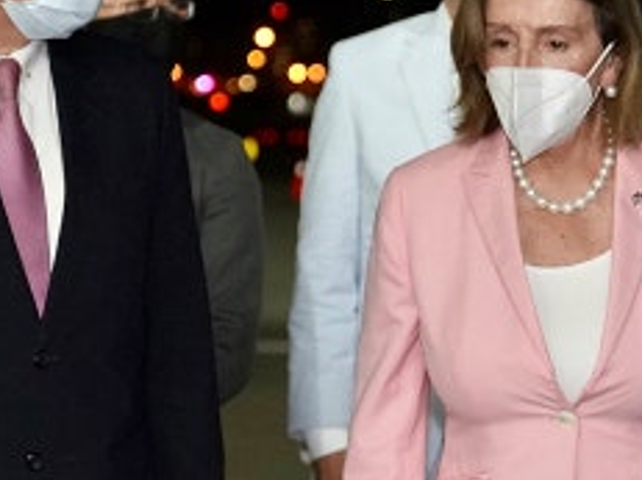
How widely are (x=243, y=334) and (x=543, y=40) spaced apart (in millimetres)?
1897

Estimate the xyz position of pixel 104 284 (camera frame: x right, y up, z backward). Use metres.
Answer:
(-0.30, -0.06, -4.49)

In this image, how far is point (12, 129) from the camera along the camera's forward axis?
4.50 m

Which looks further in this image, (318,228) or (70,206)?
(318,228)

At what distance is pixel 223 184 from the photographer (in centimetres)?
646

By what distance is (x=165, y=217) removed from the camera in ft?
15.2

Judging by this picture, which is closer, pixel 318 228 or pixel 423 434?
pixel 423 434

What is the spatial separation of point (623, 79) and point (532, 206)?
0.79 ft

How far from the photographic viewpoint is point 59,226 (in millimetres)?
4477

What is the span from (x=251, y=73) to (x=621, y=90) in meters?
66.4

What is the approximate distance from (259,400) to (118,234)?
1203cm

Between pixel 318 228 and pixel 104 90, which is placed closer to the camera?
pixel 104 90

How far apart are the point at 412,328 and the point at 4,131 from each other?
26.6 inches

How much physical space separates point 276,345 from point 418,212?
47.4 feet

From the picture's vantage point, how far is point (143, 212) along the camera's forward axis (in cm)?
457

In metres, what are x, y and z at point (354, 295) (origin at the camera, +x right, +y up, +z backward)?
(0.06, -0.11, -6.10)

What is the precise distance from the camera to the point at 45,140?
179 inches

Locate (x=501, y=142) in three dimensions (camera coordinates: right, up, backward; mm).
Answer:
(271, 146, -4772)

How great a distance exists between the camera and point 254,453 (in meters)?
14.6

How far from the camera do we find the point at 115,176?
14.9 feet

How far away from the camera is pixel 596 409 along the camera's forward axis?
4.58 m
